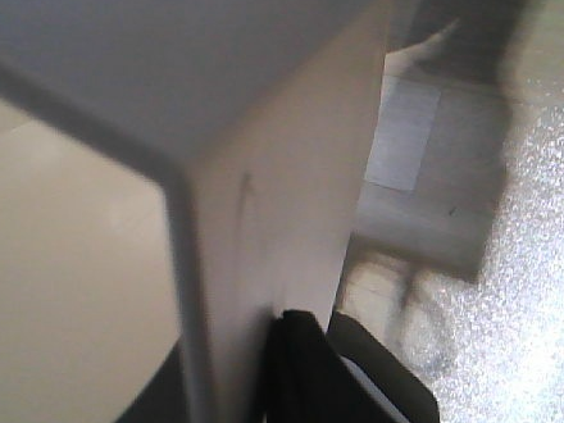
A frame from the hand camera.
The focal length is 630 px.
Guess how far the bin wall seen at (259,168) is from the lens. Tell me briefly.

Somewhere near 0.085 m.

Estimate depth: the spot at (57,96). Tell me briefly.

0.070 m.

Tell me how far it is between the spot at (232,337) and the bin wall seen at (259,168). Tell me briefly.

Approximately 0.023 m.

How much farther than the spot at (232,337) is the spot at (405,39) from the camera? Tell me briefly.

0.634 m behind.

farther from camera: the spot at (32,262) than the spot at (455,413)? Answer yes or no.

no

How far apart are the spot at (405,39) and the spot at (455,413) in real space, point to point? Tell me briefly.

~0.433 m

